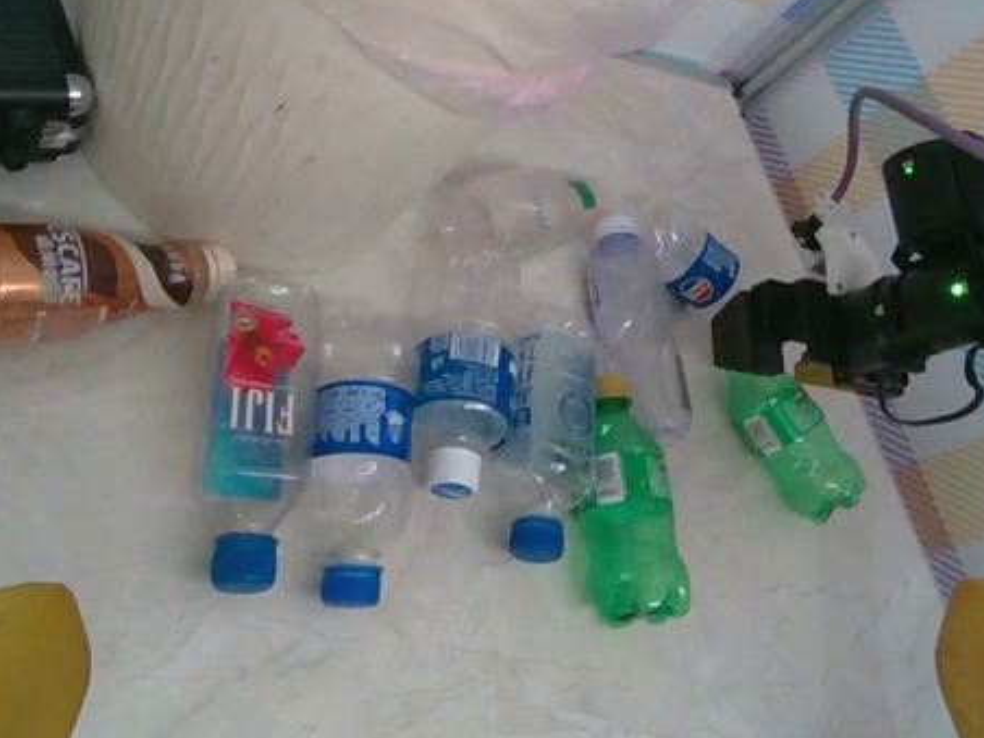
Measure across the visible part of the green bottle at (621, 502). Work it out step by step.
True size ≈ 15.3 cm
Opposite edges: (597, 381), (645, 616)
Size in the image = sqrt((645 - 597)^2 + (616 - 381)^2) = 240 px
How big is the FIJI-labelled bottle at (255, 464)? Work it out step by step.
True size ≈ 16.4 cm
Opposite edges: (242, 591), (275, 279)
Size in the image = sqrt((275 - 242)^2 + (591 - 279)^2) = 314 px
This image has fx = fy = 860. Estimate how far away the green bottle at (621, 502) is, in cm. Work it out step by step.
Distance = focal length * true size / size in the image = 860 * 15.3 / 240 = 54.8 cm
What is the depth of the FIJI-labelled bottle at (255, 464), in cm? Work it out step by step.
Distance = focal length * true size / size in the image = 860 * 16.4 / 314 = 44.9 cm
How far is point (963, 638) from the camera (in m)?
0.09
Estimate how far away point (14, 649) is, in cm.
8.0
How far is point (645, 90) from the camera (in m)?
0.87
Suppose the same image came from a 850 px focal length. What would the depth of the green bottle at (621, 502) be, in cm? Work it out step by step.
Distance = focal length * true size / size in the image = 850 * 15.3 / 240 = 54.2 cm
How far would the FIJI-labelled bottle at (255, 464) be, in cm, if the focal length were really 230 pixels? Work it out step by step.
Distance = focal length * true size / size in the image = 230 * 16.4 / 314 = 12.0 cm
